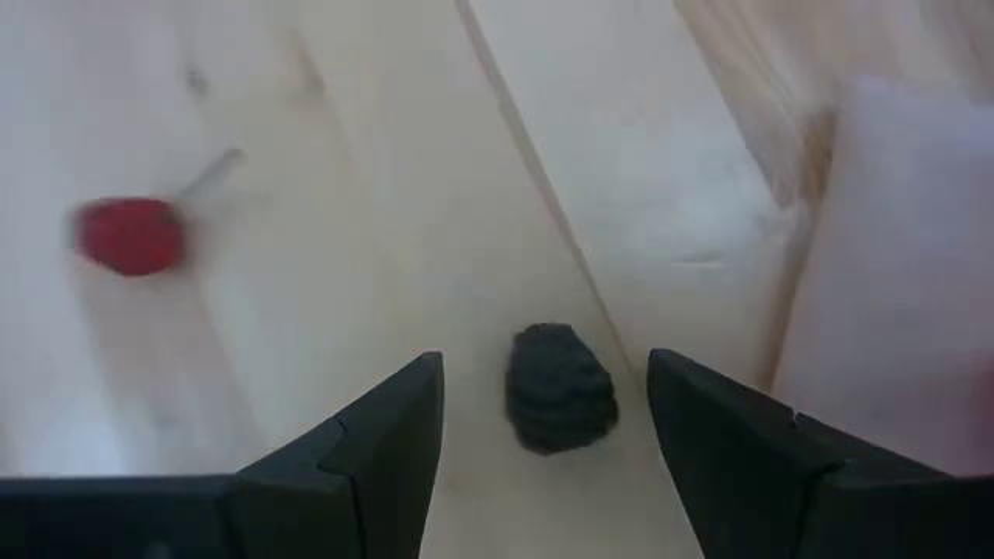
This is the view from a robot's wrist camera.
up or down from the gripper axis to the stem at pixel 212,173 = up
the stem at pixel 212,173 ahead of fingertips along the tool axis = 4.1 cm
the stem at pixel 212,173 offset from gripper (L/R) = 8.8 cm to the left
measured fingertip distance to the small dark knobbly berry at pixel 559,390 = 0.8 cm
